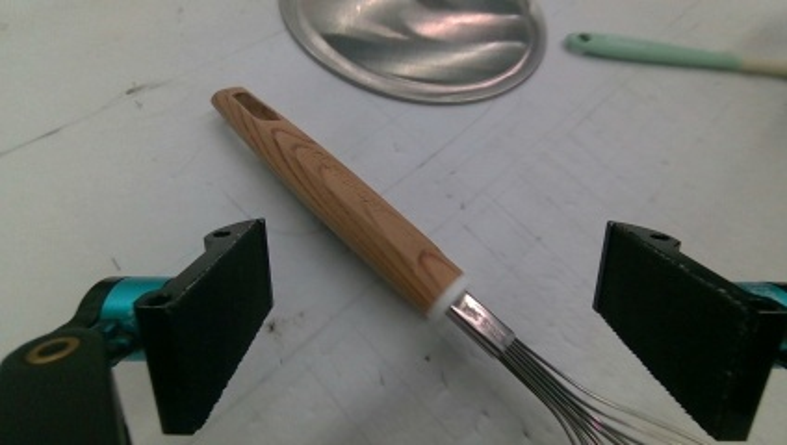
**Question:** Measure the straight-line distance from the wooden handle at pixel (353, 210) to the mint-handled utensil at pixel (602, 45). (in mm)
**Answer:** 185mm.

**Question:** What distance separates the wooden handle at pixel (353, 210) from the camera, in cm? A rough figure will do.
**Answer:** 14cm.

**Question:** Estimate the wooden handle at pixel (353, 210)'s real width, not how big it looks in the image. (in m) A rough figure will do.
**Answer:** 0.02m.

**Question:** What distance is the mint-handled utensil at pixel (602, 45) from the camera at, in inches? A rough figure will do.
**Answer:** 9in.

